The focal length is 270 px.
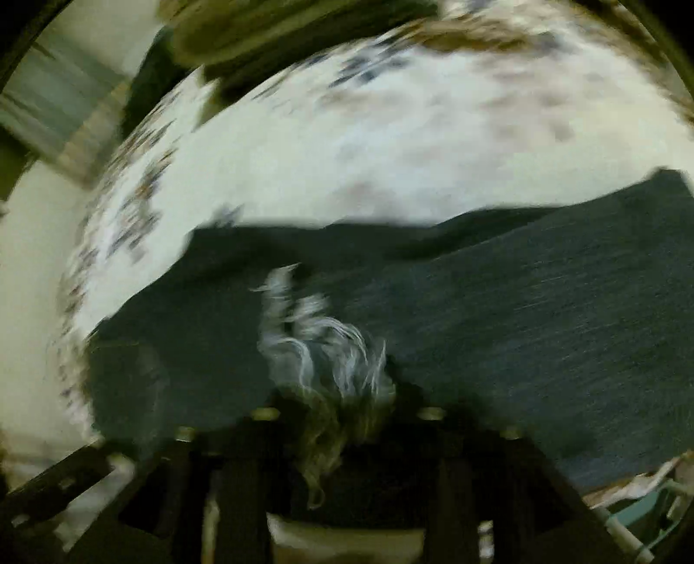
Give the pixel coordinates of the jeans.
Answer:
[477,303]

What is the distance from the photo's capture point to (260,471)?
64 mm

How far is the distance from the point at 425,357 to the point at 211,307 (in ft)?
0.48

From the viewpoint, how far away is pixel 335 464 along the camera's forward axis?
10.3cm

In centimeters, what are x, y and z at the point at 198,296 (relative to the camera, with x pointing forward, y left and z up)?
(18.3, 11.0, -0.1)

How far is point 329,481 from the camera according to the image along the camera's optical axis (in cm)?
10.1

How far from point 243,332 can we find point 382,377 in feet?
0.30

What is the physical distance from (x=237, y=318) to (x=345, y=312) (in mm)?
76

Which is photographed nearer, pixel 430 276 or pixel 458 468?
pixel 458 468

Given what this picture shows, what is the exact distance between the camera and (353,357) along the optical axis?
0.13 m

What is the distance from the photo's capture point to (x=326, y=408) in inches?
4.60

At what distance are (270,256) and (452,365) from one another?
12.6 centimetres

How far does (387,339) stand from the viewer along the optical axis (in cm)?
12.8

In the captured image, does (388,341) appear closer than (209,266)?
Yes

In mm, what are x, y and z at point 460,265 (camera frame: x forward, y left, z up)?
(124, -58, 14)

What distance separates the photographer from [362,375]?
0.12 metres

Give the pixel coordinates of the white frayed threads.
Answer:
(321, 347)

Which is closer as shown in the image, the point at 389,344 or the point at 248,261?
the point at 389,344

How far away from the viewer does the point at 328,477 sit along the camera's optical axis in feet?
0.33
